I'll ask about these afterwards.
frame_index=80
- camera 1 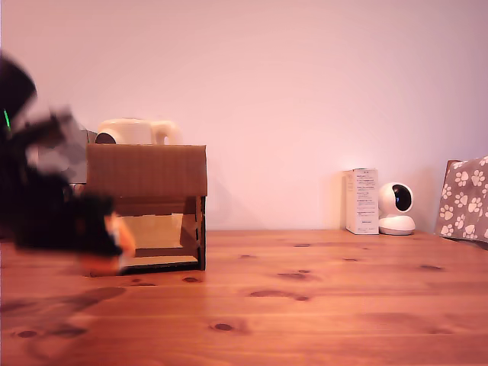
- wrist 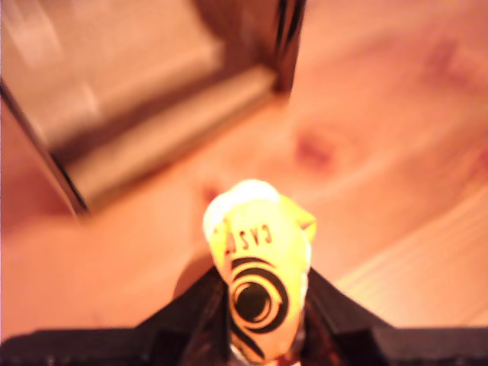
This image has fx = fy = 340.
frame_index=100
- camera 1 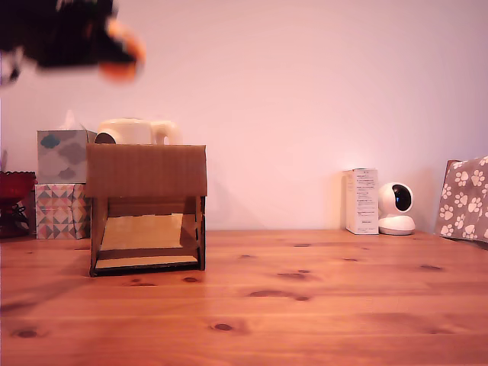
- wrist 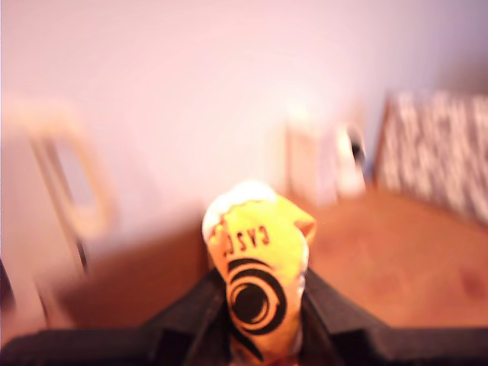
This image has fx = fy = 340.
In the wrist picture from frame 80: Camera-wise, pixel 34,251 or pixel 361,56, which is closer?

Pixel 34,251.

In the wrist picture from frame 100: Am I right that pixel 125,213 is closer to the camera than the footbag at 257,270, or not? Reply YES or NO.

NO.

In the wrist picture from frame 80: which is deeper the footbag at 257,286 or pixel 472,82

Pixel 472,82.

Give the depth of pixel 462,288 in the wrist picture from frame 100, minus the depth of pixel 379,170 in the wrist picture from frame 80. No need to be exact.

266 mm.

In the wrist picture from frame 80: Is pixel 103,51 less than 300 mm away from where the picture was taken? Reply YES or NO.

YES.

